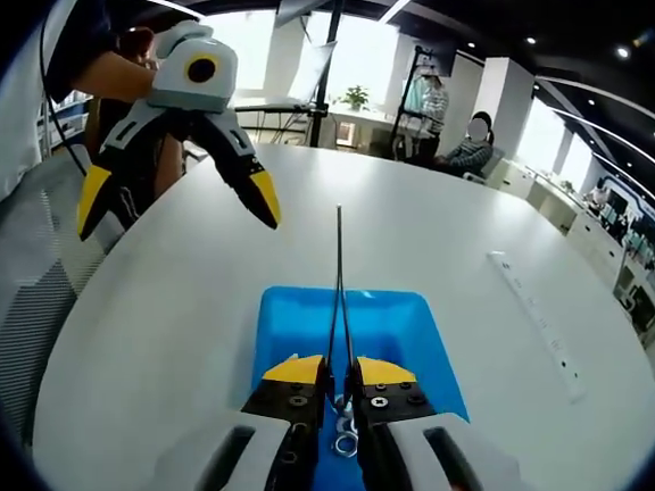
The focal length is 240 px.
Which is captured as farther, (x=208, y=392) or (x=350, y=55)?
(x=350, y=55)

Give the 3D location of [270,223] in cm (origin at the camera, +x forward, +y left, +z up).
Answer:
(19.3, 4.7, 1.8)

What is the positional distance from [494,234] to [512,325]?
25.9 centimetres

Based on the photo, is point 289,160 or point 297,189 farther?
point 289,160

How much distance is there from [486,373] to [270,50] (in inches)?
171.99

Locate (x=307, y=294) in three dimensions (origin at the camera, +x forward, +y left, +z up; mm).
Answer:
(166, 14, -35)

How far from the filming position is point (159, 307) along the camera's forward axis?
0.185 m

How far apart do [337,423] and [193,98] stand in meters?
0.278

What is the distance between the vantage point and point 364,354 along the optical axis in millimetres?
183

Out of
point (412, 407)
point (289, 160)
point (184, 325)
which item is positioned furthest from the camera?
point (289, 160)

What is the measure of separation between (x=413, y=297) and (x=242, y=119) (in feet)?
14.435

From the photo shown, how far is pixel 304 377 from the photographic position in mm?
85

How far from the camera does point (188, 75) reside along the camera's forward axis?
0.133 m

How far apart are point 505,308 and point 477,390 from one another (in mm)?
144

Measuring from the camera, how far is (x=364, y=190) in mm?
469

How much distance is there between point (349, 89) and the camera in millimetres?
2679

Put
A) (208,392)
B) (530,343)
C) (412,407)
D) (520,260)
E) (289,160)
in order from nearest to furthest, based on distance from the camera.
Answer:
(412,407), (208,392), (530,343), (520,260), (289,160)

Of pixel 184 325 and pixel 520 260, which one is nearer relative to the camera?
pixel 184 325

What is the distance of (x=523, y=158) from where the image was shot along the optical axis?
10.111 feet

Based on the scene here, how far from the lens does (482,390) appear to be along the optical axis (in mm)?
156

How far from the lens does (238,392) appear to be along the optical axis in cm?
14.3

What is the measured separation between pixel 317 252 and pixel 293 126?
368.9 cm

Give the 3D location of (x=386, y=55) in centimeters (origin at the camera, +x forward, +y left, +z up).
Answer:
(294.7, -90.4, 314.9)
